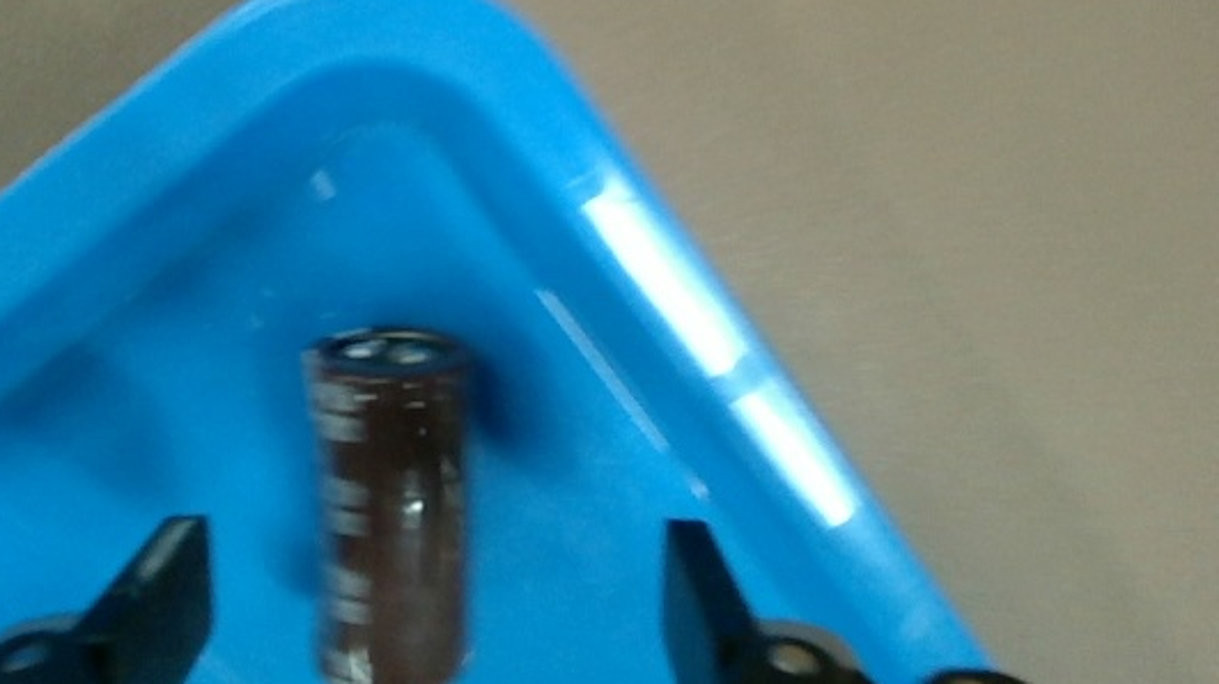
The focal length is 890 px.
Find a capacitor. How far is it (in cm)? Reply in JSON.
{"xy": [391, 513], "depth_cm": 14.1}
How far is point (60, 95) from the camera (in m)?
0.15
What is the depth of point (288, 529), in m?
0.17
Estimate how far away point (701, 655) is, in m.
0.12
